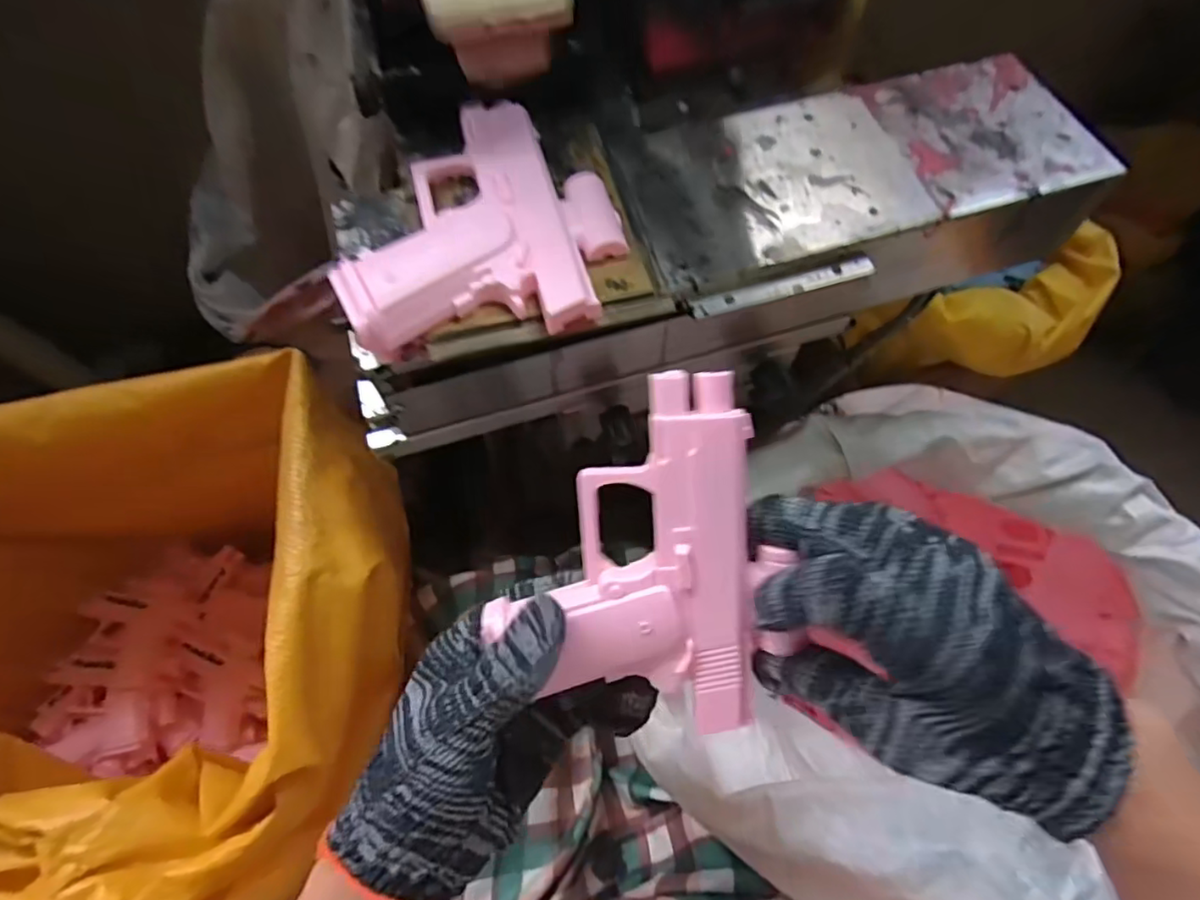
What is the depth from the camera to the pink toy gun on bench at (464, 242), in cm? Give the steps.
Edge pixels: (539, 143), (355, 343)
True span across the view ≈ 12.7 cm
Apparent span = √((539 - 355)² + (343 - 143)²) = 272 px
Focal length ≈ 620 px
Distance from the camera = focal length × true span / apparent span = 620 × 12.7 / 272 = 28.9 cm
